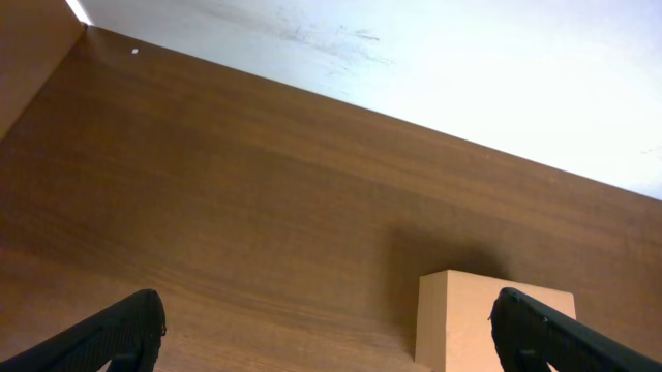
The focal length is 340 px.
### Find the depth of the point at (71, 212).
52.3 cm

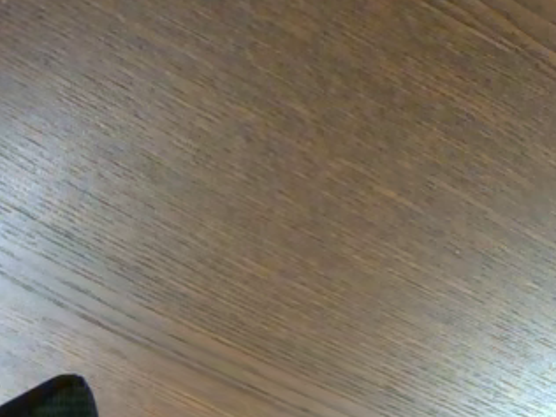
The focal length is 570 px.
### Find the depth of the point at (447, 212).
17.7 cm

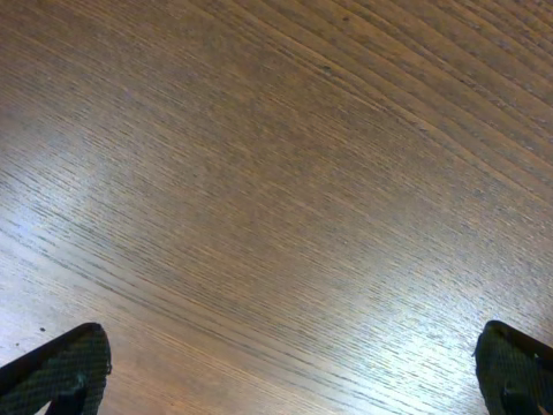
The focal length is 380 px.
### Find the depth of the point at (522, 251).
17.2 cm

